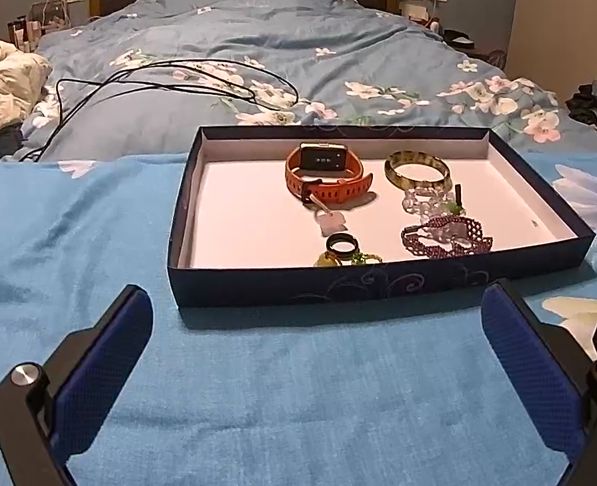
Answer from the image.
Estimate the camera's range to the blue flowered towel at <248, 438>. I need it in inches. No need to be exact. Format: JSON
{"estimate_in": 7}
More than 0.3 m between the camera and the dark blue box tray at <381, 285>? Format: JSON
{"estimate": false}
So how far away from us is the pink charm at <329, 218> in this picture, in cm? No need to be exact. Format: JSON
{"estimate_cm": 30}
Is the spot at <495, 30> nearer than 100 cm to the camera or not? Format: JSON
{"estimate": false}
